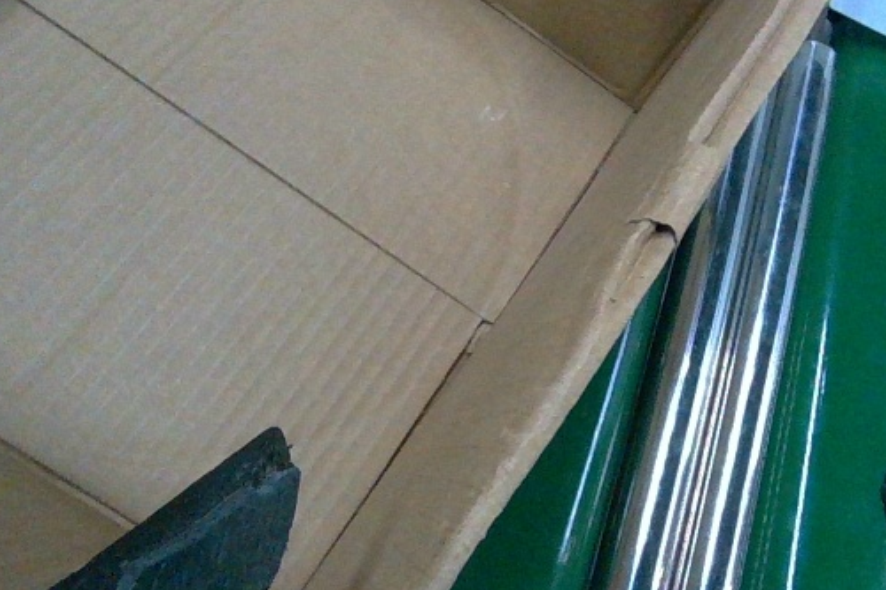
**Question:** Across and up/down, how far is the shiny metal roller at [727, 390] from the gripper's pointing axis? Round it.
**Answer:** right 9 cm; down 16 cm

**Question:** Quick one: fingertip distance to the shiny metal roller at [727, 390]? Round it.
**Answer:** 29 cm

